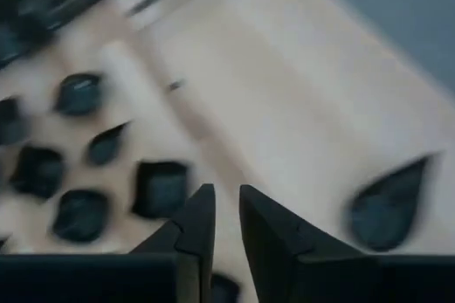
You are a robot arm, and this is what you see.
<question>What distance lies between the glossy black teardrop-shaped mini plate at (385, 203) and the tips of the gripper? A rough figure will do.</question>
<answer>Looks like 0.19 m.</answer>
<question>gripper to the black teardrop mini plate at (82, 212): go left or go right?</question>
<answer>Left, as far as I can tell.</answer>
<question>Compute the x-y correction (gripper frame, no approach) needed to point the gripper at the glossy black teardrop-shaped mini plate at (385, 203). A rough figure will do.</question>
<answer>Move the gripper 0.14 m to the right and 0.07 m down.</answer>
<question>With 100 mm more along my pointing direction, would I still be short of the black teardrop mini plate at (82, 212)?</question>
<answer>yep</answer>
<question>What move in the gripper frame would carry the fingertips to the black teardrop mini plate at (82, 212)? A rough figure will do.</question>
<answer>The fingertips will meet the black teardrop mini plate at (82, 212) after a gripper-frame move of 0.19 m to the left, 0.18 m down and 0.26 m forward.</answer>
